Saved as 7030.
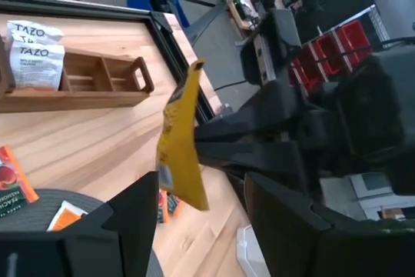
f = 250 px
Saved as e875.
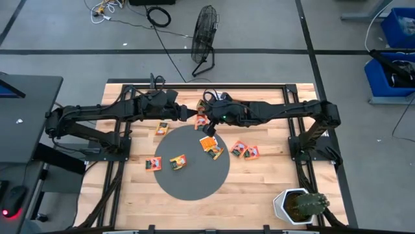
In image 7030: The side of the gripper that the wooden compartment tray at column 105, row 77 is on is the left.
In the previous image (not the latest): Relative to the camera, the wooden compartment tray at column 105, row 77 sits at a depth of four hundred nine millimetres.
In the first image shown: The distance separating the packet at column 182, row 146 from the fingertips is nineteen millimetres.
